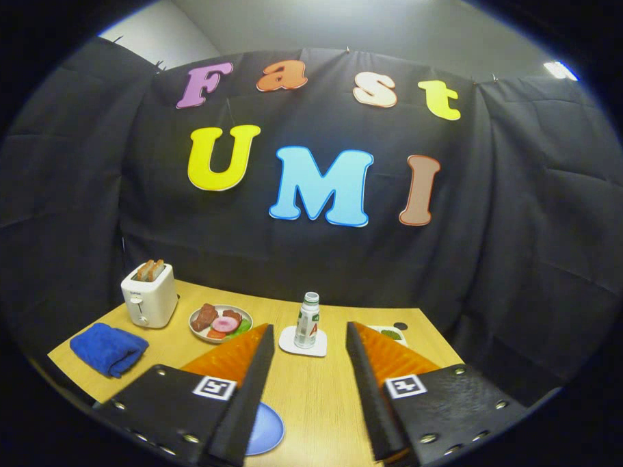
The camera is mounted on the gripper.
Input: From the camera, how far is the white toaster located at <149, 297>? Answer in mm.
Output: about 488 millimetres
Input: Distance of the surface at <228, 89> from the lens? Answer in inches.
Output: about 29.1 inches
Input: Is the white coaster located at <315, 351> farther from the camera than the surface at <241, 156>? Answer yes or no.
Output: no
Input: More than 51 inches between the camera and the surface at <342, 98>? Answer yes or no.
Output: no
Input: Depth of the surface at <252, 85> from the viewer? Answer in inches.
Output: about 28.7 inches
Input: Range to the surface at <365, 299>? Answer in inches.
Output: about 33.8 inches
